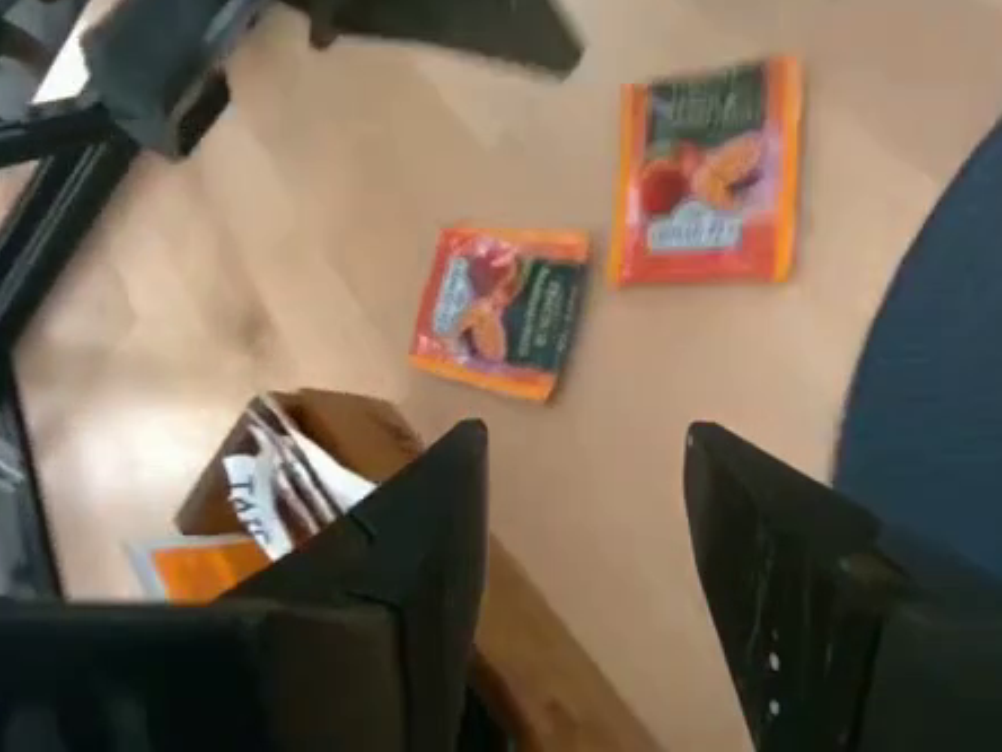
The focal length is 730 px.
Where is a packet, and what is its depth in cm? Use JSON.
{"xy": [702, 229], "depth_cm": 25.2}
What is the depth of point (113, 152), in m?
0.486
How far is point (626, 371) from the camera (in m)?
0.259
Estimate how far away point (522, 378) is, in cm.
28.1
